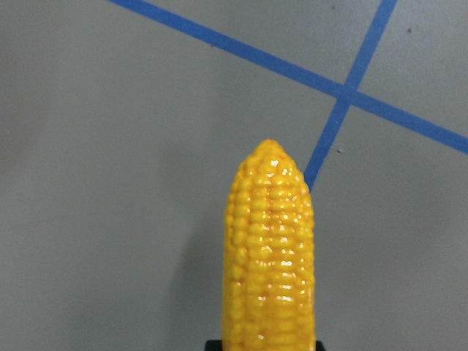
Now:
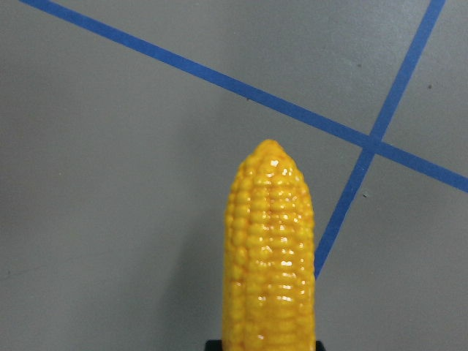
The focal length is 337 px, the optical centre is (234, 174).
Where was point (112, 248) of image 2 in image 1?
[65, 214]
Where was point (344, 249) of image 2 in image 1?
[317, 210]
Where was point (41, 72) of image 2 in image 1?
out of view
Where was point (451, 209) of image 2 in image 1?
[431, 164]
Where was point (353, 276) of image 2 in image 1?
[327, 238]
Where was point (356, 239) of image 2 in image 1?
[330, 198]
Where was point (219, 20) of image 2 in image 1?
out of view
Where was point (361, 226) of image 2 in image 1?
[335, 184]
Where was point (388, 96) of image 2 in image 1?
[365, 41]
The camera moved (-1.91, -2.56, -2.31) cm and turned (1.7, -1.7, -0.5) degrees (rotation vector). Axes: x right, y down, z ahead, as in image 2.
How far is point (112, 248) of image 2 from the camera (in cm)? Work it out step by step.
Match in image 1: (65, 214)
Lens distortion: small
Corrected for the turn = (65, 214) rotated by (-1.7, 1.7, 0.5) degrees = (76, 222)
Shift in x = 76 − 112 = -36 px
Pixels from centre = 76 − 234 = -158 px
Depth = (focal length × move right − pixels from centre × move ahead) ÷ shift = (337 × (-1.91) − (-158) × (-2.31)) ÷ (-36) = (-643.67 − 364.98) ÷ (-36) = -1008.65 ÷ (-36) = 28.0 cm
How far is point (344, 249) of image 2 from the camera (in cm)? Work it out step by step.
Match in image 1: (317, 210)
Lens distortion: small
Corrected for the turn = (317, 210) rotated by (-1.7, 1.7, 0.5) degrees = (328, 221)
Shift in y = 221 − 249 = -28 px
Pixels from centre = 221 − 174 = 47 px
Depth = (focal length × move down − pixels from centre × move ahead) ÷ shift = (337 × (-2.56) − 47 × (-2.31)) ÷ (-28) = (-862.72 − (-108.57)) ÷ (-28) = -754.15 ÷ (-28) = 26.9 cm
